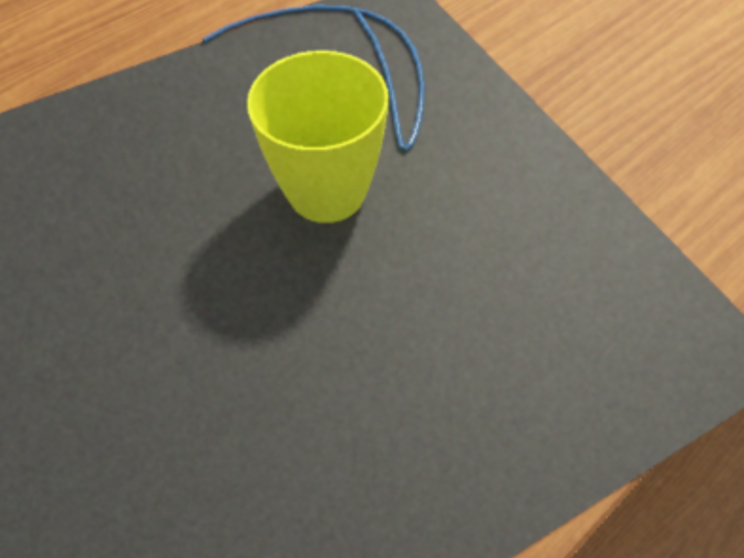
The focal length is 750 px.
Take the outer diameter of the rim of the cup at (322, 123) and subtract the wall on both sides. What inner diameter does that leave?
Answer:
~64 mm.
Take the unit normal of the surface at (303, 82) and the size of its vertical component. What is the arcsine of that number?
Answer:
~6°.
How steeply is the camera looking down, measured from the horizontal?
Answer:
~58°.
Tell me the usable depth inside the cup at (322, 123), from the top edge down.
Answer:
~69 mm.
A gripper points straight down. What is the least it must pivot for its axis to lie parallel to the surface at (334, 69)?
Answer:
~4°.
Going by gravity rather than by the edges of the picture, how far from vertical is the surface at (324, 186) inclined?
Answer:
~9°.
